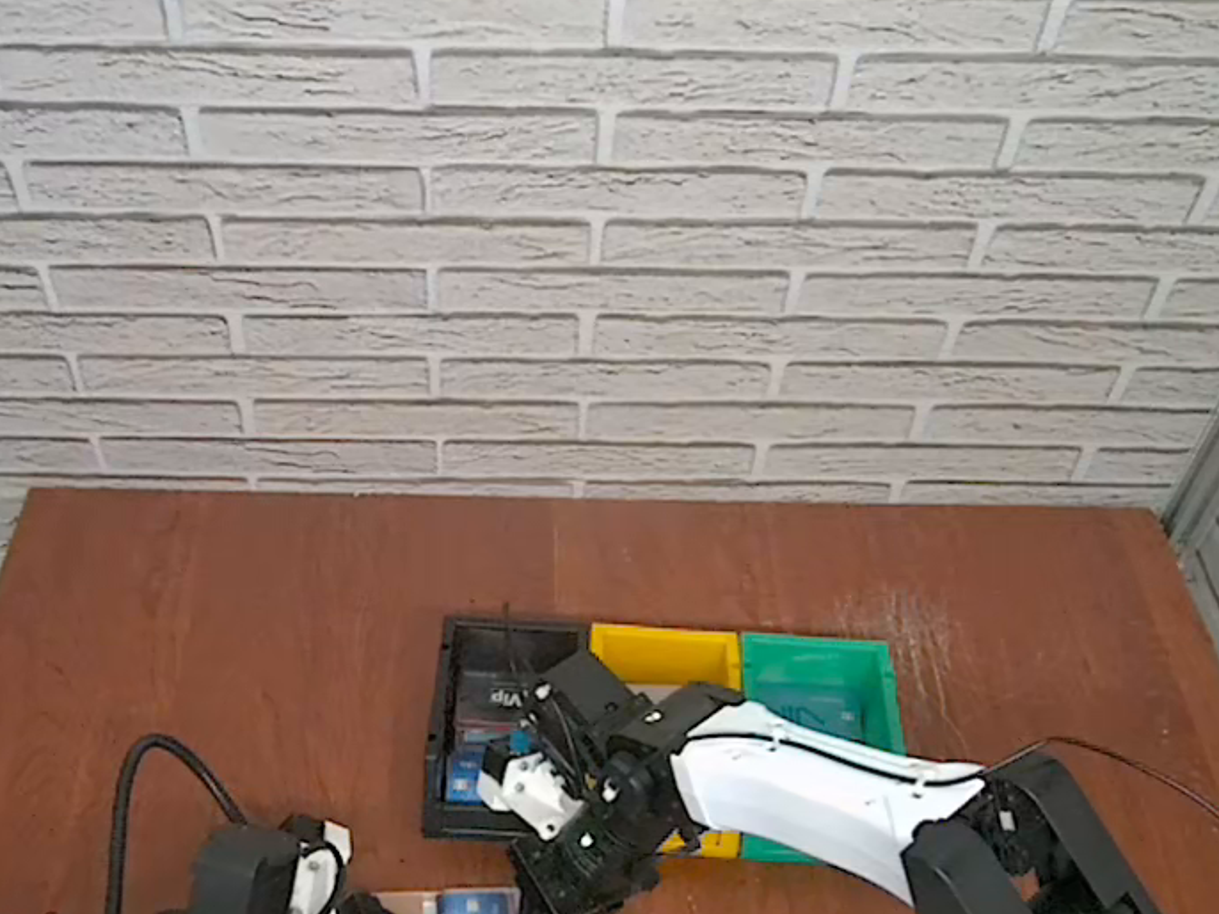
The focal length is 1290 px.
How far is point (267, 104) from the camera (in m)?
0.973
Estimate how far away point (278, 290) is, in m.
1.099
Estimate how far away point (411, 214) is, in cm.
104.4
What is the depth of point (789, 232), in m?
1.065
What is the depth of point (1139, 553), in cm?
124.1
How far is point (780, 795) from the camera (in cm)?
67.2
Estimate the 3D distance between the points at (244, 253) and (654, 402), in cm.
38.8
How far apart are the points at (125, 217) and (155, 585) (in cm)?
32.3
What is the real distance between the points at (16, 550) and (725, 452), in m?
0.678
